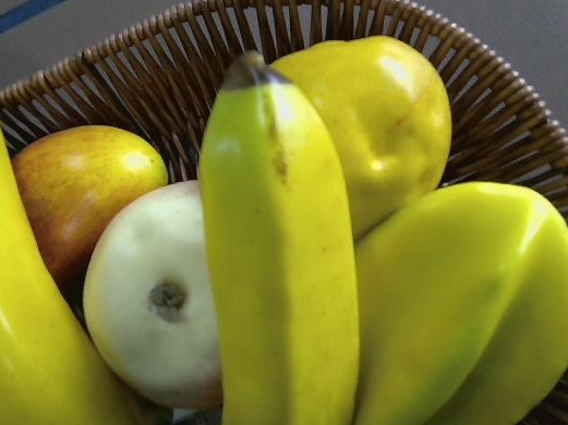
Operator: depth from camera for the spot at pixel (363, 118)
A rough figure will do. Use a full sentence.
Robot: From where the picture was taken, the spot at pixel (363, 118) is about 6in away.
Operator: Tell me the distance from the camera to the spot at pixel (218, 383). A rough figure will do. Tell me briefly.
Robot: The spot at pixel (218, 383) is at a depth of 6in.
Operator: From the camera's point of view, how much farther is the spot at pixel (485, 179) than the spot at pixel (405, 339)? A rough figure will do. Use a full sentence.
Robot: Taking the spot at pixel (405, 339) as the reference, the spot at pixel (485, 179) is farther away by 2in.
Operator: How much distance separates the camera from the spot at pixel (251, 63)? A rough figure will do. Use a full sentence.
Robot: The spot at pixel (251, 63) has a depth from the camera of 4in.
